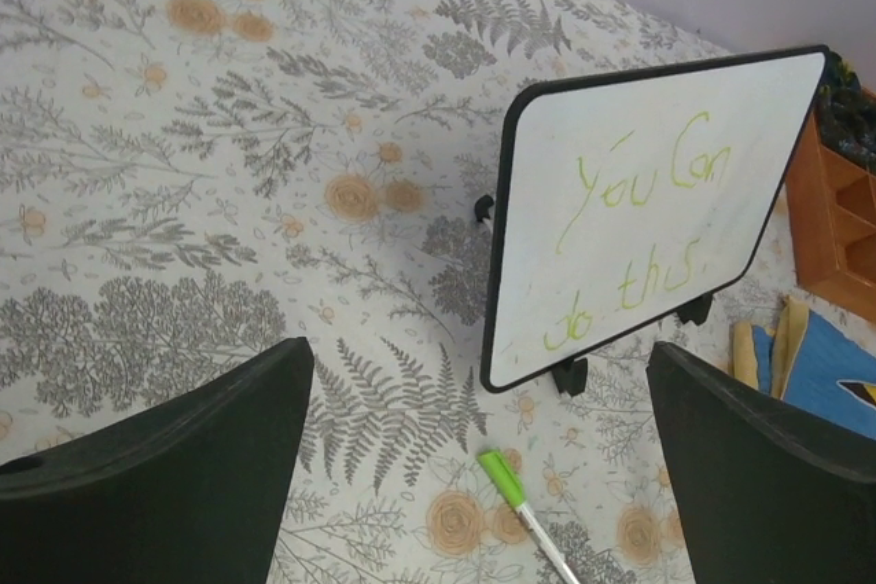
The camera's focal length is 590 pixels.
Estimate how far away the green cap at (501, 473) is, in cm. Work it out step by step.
True size: about 4.1 cm
Opposite edges: (486, 452), (523, 503)
Size in the image = sqrt((523 - 486)^2 + (503 - 452)^2) = 63 px
Depth = focal length * true size / size in the image = 590 * 4.1 / 63 = 38.4 cm
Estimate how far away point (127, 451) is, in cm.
7.8
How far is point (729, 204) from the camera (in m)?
0.458
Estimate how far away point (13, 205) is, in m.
0.335
